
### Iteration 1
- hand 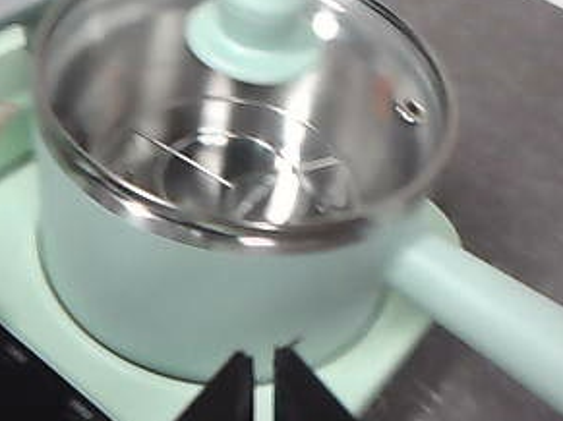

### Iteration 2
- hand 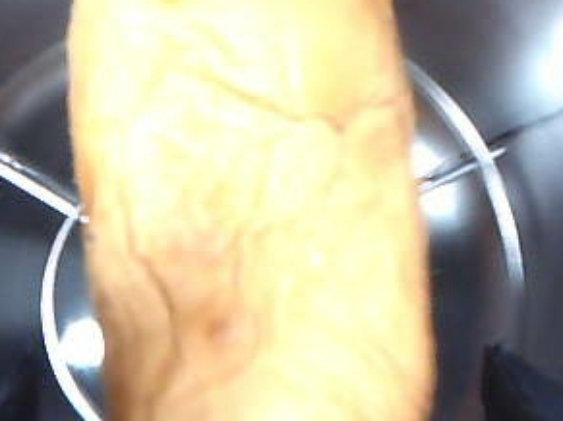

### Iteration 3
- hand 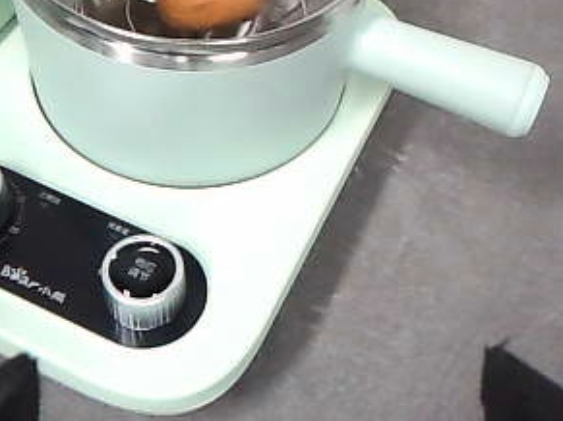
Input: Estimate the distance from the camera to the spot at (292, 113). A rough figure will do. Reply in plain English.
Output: Close to 15 in.
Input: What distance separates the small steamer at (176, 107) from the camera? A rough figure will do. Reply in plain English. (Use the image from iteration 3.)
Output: That's 13 in.
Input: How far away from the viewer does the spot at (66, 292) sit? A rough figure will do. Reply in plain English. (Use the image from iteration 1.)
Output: Its depth is about 13 in.
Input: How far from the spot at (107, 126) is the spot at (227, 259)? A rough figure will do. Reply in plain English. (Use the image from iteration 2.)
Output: Close to 1 in.
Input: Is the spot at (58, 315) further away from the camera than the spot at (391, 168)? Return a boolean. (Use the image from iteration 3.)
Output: False
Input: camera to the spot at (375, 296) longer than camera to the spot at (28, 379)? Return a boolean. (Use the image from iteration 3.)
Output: True
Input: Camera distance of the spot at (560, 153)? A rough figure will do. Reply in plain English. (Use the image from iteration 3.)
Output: Maybe 19 in.
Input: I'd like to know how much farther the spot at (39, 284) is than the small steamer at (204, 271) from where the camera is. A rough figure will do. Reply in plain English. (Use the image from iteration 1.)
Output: 3 in farther.
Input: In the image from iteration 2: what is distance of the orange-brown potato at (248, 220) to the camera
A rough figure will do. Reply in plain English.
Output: Estimated at 4 in.
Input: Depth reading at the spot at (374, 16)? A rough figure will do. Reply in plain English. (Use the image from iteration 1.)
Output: 14 in.
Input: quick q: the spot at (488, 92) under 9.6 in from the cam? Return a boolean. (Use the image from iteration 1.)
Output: False
